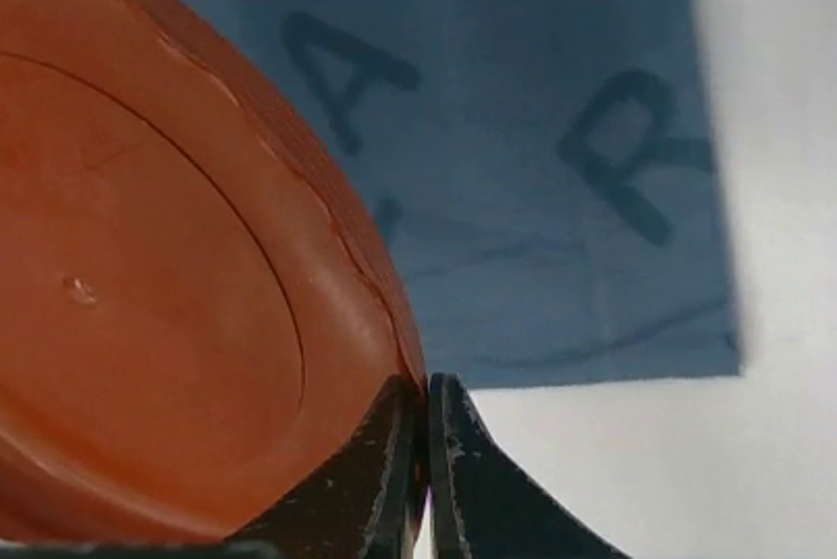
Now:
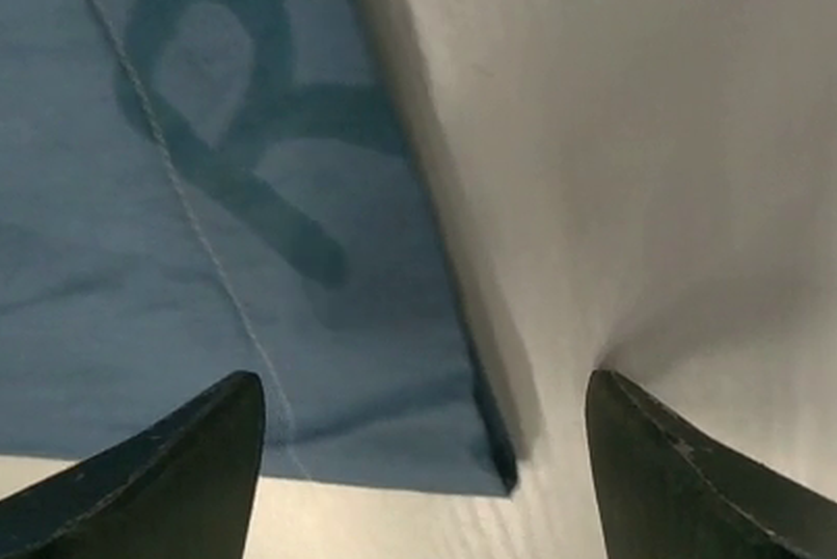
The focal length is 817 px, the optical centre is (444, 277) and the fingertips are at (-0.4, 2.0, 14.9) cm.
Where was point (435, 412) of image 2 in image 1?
[707, 316]
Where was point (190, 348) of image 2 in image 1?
[550, 293]
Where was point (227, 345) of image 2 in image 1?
[577, 290]
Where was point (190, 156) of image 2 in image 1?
[595, 175]
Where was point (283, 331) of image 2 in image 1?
[618, 278]
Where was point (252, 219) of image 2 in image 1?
[621, 209]
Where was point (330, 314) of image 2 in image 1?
[654, 263]
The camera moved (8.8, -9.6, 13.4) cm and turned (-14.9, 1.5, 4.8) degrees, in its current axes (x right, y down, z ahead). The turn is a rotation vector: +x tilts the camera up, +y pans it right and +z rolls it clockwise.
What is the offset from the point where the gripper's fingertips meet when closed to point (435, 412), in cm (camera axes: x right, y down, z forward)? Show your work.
Same point in image 1: (707, 316)
Lens distortion: small
Corrected for the turn = (707, 316) rotated by (14.9, -1.5, -4.8) degrees = (683, 80)
Parallax in y = 80 - 412 = -332 px
Pixels from centre = 80 - 277 = -197 px
Depth = (focal length · move down - pixels from centre · move ahead) / parallax = (817 · (-9.6) - (-197) · 13.4) / (-332) = (-7843.2 - (-2639.8)) / (-332) = -5203.4 / (-332) = 15.7 cm
Right of the camera = (x - centre x) · depth / focal length = (435 - 444) · 15.7 / 817 = -0.2 cm
Down from the camera = (y - centre y) · depth / focal length = (412 - 277) · 15.7 / 817 = 2.6 cm
From the fingertips = (right, down, depth) - fingertips = (-0.2, 2.6, 15.7) - (-0.4, 2.0, 14.9) = (0.2, 0.6, 0.8) cm
If I closed now, would that point be between the fingertips? yes
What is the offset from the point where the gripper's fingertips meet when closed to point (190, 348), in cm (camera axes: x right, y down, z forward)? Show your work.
Same point in image 1: (550, 293)
Lens distortion: small
Corrected for the turn = (550, 293) rotated by (14.9, -1.5, -4.8) degrees = (523, 69)
Parallax in x = 523 - 190 = 333 px
Pixels from centre = 523 - 444 = 79 px
Depth = (focal length · move right - pixels from centre · move ahead) / parallax = (817 · 8.8 - 79 · 13.4) / 333 = (7189.6 - 1058.6) / 333 = 6131 / 333 = 18.4 cm
Right of the camera = (x - centre x) · depth / focal length = (190 - 444) · 18.4 / 817 = -5.7 cm
Down from the camera = (y - centre y) · depth / focal length = (348 - 277) · 18.4 / 817 = 1.6 cm
From the fingertips = (right, down, depth) - fingertips = (-5.7, 1.6, 18.4) - (-0.4, 2.0, 14.9) = (-5.3, -0.4, 3.5) cm
If I closed now, would that point be between the fingertips? no
